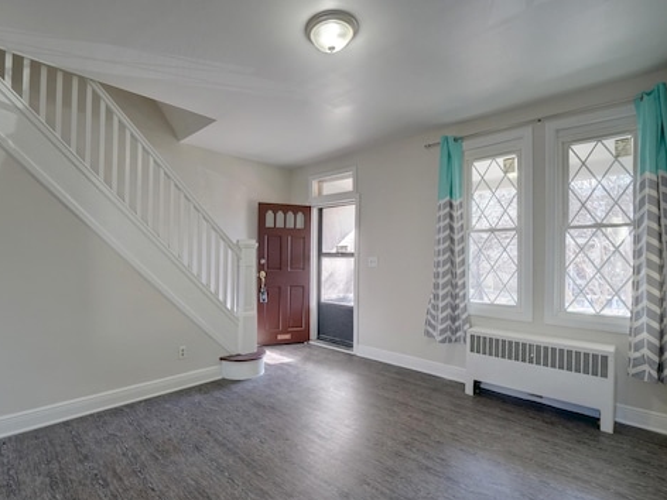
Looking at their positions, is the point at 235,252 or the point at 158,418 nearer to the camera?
the point at 158,418

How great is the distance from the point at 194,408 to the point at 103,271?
4.62 feet

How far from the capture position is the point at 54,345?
250 centimetres

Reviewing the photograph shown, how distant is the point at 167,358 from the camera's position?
10.6 feet

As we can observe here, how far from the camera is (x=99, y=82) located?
9.67 ft

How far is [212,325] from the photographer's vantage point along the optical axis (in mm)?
3602

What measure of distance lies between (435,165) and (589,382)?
243 cm

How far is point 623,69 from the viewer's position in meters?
2.95

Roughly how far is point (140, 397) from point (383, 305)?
9.45ft

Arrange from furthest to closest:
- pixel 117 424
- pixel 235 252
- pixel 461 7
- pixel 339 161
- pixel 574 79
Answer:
pixel 339 161 > pixel 235 252 > pixel 574 79 > pixel 117 424 > pixel 461 7

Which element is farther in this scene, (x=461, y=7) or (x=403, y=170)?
(x=403, y=170)

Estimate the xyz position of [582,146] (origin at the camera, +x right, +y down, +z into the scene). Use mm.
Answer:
(2152, -905, 3361)

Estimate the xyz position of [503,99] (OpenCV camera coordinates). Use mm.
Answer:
(1506, -1355, 3392)

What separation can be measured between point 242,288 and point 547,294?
2.99 m

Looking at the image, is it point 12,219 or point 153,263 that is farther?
point 153,263

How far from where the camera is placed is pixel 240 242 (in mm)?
3910

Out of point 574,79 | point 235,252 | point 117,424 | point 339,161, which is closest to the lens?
point 117,424

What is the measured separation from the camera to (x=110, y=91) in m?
3.92

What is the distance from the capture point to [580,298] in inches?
130

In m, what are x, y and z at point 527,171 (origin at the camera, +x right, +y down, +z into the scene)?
(1.78, -0.73, 3.52)

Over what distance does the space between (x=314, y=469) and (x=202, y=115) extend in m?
3.30

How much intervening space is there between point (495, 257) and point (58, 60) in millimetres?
4205

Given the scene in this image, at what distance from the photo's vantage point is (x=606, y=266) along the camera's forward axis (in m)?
3.21
